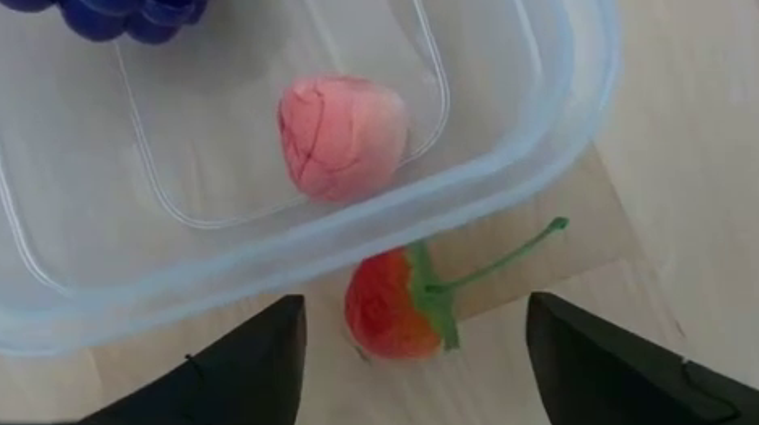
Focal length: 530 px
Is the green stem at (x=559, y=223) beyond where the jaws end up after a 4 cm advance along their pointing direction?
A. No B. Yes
A. No
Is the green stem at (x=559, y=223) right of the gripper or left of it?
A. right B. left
A. right
